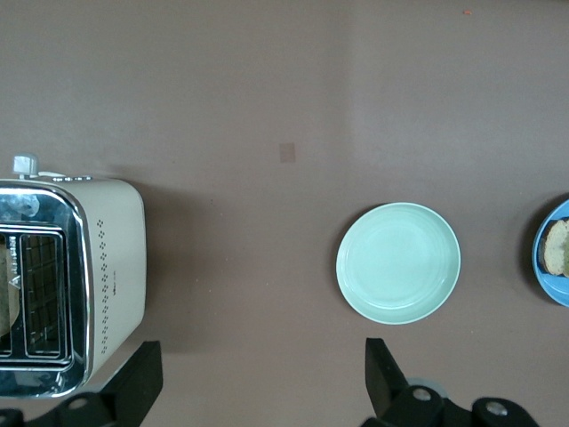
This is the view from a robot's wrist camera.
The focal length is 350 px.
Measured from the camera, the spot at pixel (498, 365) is 23.5 inches away.
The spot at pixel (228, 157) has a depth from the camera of 21.0 inches.
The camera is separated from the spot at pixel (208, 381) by 23.1 inches.
